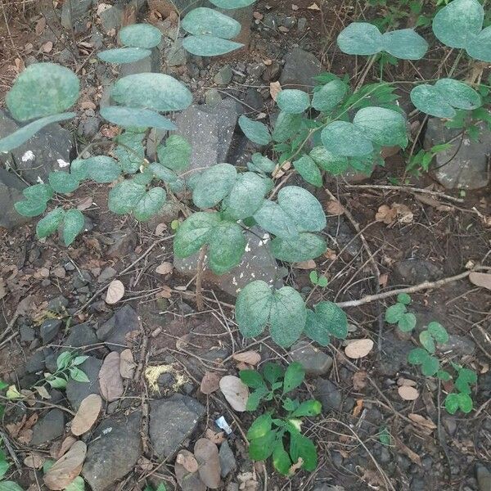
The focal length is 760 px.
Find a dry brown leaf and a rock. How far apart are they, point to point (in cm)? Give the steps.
Dry brown leaf: pixel (110, 378), depth ≈ 73.0 cm
Rock: pixel (242, 272), depth ≈ 78.7 cm
Difference across the image ≈ 16.2 cm
Depth difference = 78.7 − 73.0 = 5.7 cm
Total distance = √(difference across the image² + depth difference²) = √(16.2² + 5.7²) = 17.2 cm
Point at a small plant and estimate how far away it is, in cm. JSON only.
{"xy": [280, 418], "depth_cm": 70.2}
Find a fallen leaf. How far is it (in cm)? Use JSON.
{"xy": [66, 467], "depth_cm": 67.5}
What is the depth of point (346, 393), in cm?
74.3
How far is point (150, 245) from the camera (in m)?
0.828
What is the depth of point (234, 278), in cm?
78.9
